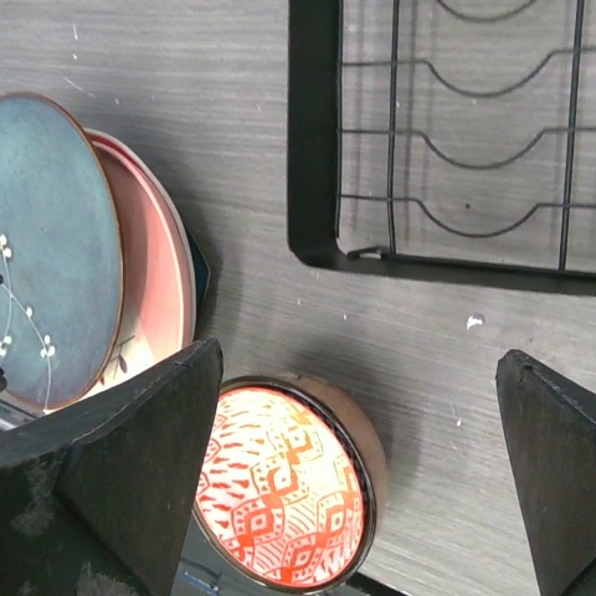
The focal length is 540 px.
1. The bowl at pixel (x=296, y=477) right of the gripper?
nope
2. please estimate depth for the bowl at pixel (x=296, y=477)
12.2 inches
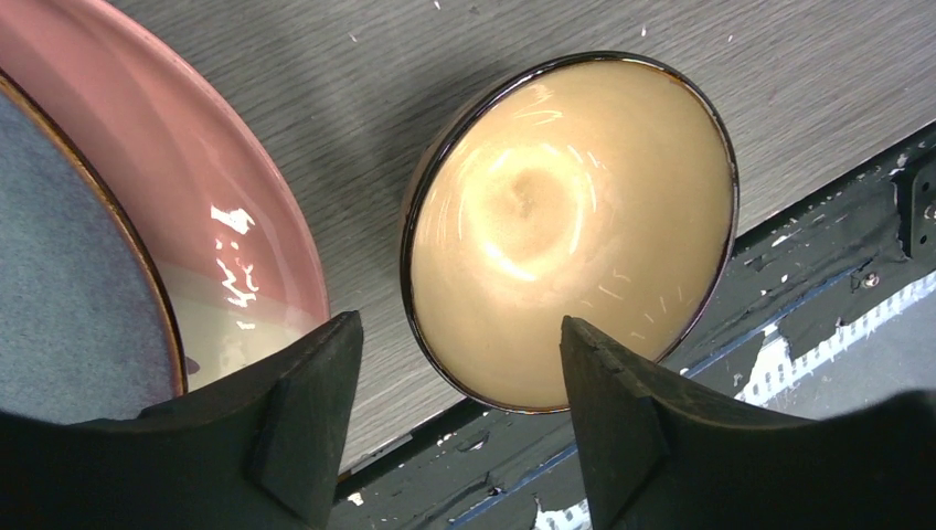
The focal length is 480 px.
3. The pink plate at pixel (x=167, y=142) right of the gripper?
nope
4. please estimate depth for the pink plate at pixel (x=167, y=142)
4.9 inches
